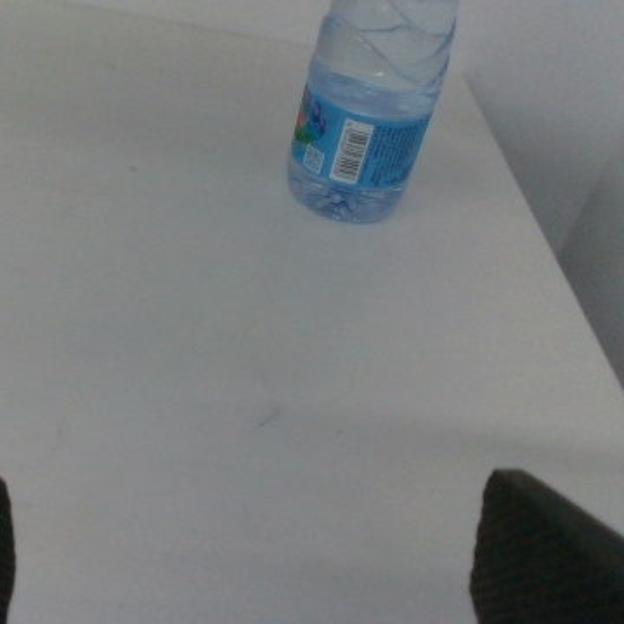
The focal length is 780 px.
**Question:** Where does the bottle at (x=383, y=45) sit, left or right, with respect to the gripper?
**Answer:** Right for the bottle at (x=383, y=45).

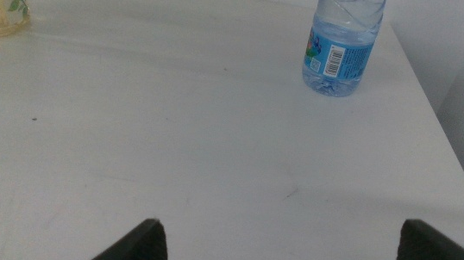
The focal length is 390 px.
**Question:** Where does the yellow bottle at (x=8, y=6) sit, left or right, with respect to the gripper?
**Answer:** Left for the yellow bottle at (x=8, y=6).

